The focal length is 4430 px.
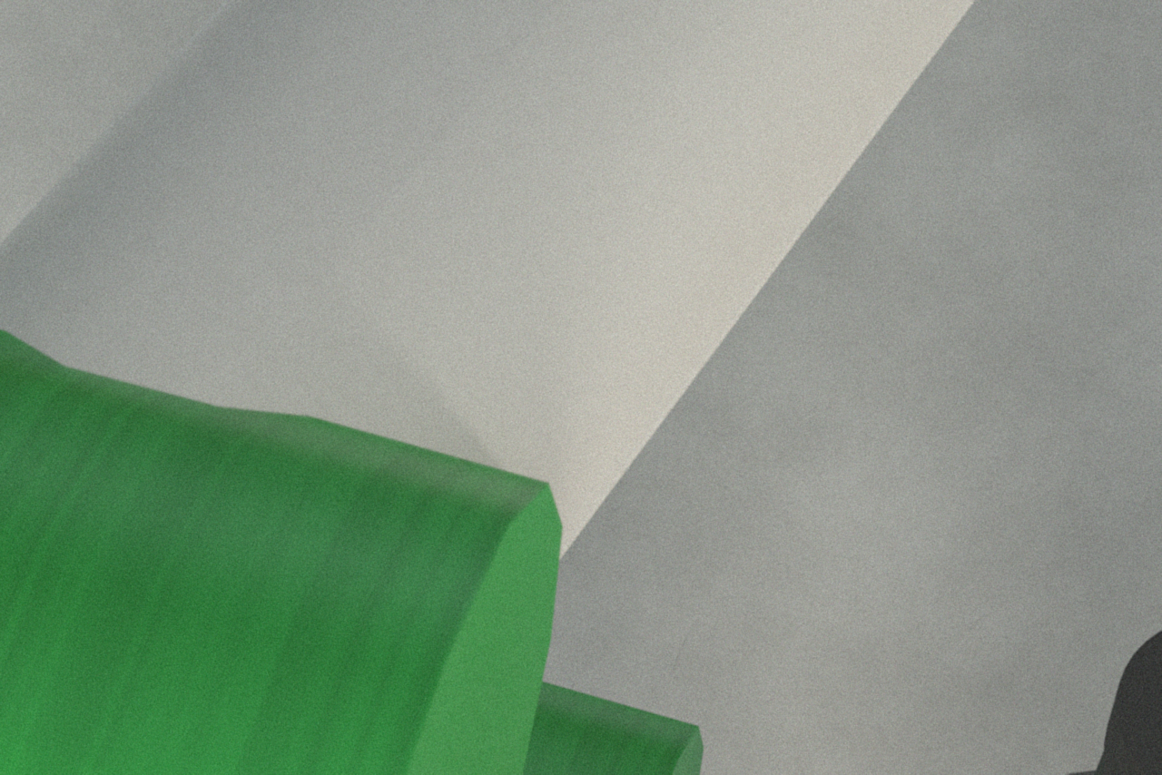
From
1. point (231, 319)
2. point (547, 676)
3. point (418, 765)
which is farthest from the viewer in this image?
point (547, 676)

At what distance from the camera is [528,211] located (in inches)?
20.72

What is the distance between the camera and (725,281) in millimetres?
558

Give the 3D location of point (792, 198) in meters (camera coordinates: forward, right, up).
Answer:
(0.570, 0.027, 0.024)

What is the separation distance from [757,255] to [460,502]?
9.8cm

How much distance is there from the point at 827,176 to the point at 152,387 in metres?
0.119

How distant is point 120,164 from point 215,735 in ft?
0.320

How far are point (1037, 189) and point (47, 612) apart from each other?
1.992 feet

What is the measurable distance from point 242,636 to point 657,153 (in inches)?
4.34

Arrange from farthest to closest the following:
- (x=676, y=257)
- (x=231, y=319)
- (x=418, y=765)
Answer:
(x=676, y=257)
(x=231, y=319)
(x=418, y=765)

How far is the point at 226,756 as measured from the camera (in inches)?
17.77

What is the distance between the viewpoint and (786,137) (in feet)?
1.845

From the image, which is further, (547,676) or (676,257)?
(547,676)

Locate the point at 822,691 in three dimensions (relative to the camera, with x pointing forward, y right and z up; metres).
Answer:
(0.981, 0.053, -0.067)

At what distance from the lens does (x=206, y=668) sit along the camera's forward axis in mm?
456

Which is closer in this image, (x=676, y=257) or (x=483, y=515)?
(x=483, y=515)

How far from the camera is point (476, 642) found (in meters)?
0.473

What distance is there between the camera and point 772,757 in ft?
3.194

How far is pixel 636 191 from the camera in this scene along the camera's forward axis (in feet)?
1.768

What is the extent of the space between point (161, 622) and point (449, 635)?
30 millimetres

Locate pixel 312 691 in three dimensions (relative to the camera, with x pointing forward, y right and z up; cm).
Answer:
(45.4, -2.7, -3.1)

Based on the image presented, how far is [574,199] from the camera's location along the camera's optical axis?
1.740ft

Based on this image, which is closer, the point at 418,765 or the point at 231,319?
the point at 418,765
